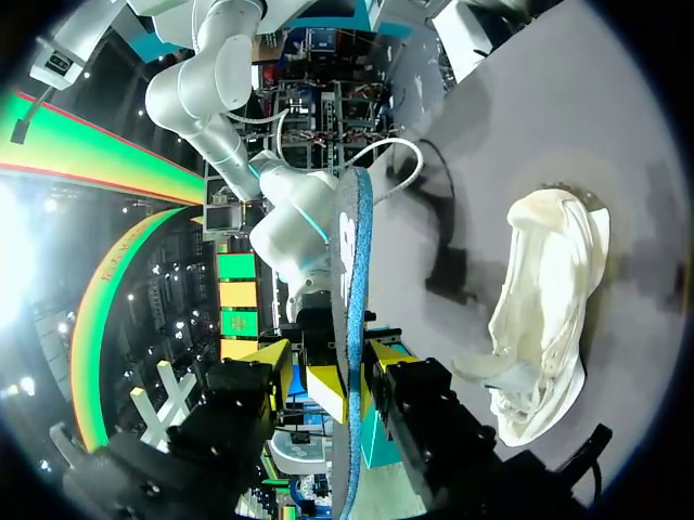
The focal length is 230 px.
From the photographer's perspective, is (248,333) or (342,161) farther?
(248,333)

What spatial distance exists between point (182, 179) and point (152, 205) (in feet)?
3.344

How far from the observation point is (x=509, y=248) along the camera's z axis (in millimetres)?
251

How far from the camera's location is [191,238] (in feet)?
18.571

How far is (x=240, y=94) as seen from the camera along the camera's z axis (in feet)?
0.900

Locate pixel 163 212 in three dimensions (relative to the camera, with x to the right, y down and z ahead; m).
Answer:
(-4.021, -1.059, 4.074)

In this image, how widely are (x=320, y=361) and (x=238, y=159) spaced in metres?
0.541

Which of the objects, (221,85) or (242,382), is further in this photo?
(221,85)

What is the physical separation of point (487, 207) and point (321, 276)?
27.2 centimetres

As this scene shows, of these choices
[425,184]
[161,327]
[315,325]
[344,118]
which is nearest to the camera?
[315,325]

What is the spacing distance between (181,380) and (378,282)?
6.229 meters

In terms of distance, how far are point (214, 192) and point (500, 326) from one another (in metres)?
2.505

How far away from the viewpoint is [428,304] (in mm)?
487

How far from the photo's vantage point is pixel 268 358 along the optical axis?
0.085 m

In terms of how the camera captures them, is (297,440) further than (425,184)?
Yes

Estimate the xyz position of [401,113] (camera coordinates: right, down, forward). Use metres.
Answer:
(0.670, -1.541, 2.006)

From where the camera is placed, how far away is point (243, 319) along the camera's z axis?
6.578 metres

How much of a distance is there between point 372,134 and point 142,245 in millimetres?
4715

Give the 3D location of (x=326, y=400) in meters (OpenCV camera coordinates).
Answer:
(-0.007, 0.086, 0.121)

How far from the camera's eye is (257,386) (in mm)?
66

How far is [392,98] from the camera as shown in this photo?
7.140 ft

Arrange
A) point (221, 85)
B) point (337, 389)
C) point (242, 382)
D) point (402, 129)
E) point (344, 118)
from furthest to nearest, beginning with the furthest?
point (344, 118)
point (402, 129)
point (221, 85)
point (337, 389)
point (242, 382)

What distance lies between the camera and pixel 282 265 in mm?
350
